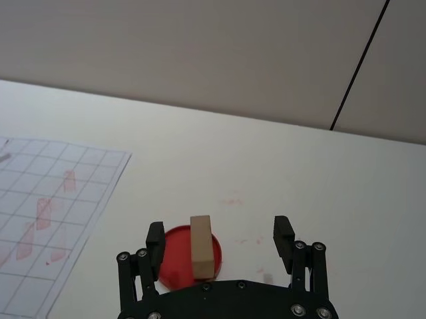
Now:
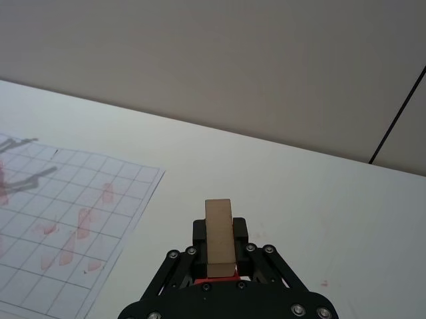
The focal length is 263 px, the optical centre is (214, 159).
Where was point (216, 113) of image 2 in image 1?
[182, 95]
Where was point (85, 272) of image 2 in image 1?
[47, 263]
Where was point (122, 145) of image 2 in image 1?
[82, 131]
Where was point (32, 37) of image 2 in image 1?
out of view
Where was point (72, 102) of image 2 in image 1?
[24, 90]
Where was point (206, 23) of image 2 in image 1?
out of view
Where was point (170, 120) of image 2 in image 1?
[133, 104]
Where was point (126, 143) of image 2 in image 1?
[87, 129]
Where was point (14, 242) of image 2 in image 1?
out of view
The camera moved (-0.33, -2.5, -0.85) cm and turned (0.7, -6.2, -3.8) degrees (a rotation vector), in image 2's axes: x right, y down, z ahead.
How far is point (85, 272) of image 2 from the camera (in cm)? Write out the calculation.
In image 1: (47, 263)
Lens distortion: small
With the camera's turn undone = (47, 263) rotated by (-0.7, 6.2, 3.8) degrees = (78, 251)
Parallax in y = 251 - 272 = -21 px
Pixels from centre = 251 - 159 = 92 px
Depth = (focal length × move down - pixels from centre × move ahead) / parallax = (263 × (-2.5) - 92 × (-0.85)) / (-21) = (-657.5 - (-78.2)) / (-21) = -579.3 / (-21) = 27.6 cm
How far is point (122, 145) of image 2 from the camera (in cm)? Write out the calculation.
In image 1: (82, 131)
Lens distortion: small
With the camera's turn undone = (82, 131) rotated by (-0.7, 6.2, 3.8) degrees = (118, 128)
Parallax in y = 128 - 145 = -17 px
Pixels from centre = 128 - 159 = -31 px
Depth = (focal length × move down - pixels from centre × move ahead) / parallax = (263 × (-2.5) - (-31) × (-0.85)) / (-17) = (-657.5 - 26.35) / (-17) = -683.85 / (-17) = 40.2 cm
